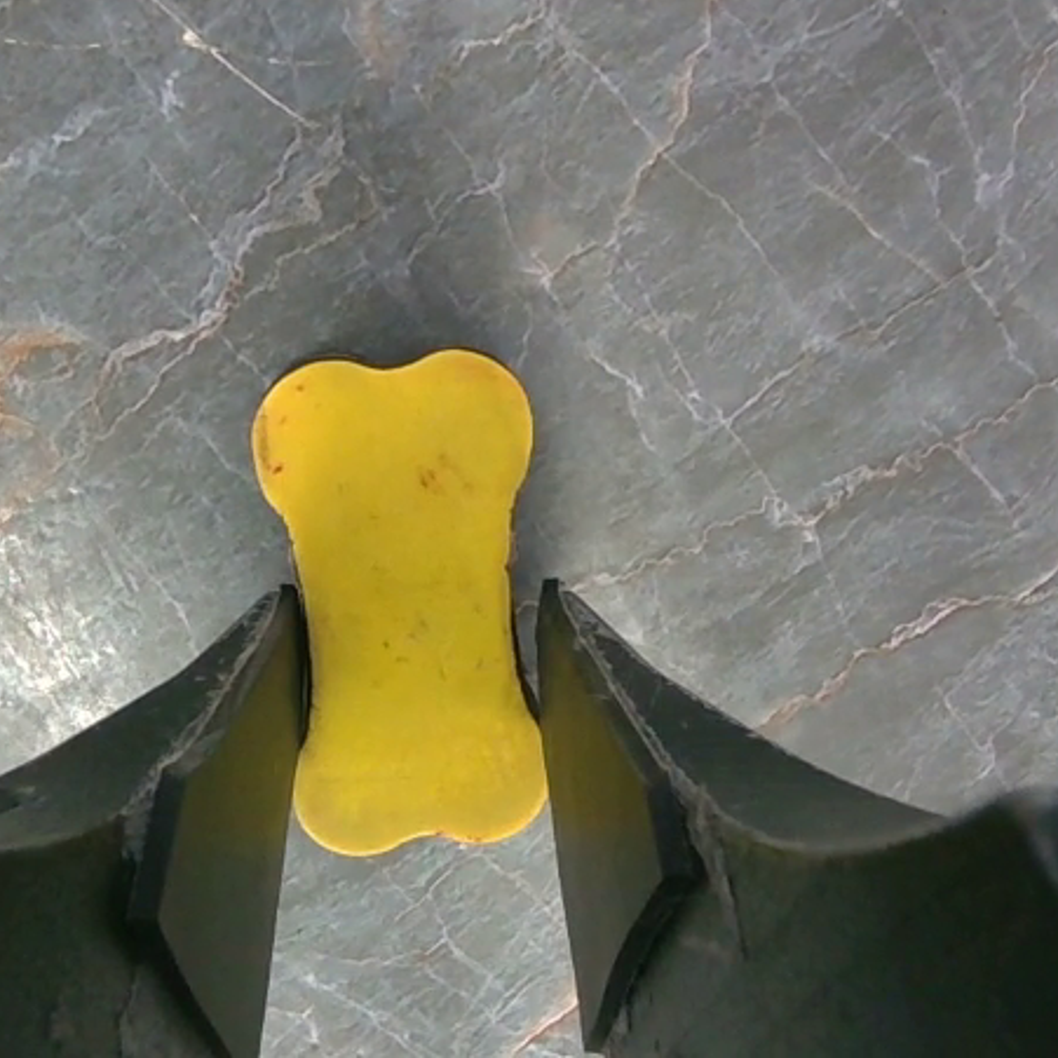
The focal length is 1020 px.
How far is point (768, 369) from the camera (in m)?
0.155
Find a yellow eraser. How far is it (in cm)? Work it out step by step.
Pixel: (390, 449)
Opposite edges: (386, 372), (428, 832)
Span in the image = √((428 - 386)² + (832 - 372)²) = 462 px
True span ≈ 6.4 cm
Depth = focal length × true span / span in the image = 1020 × 6.4 / 462 = 14.1 cm
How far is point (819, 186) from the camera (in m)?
0.150
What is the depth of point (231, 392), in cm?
15.0
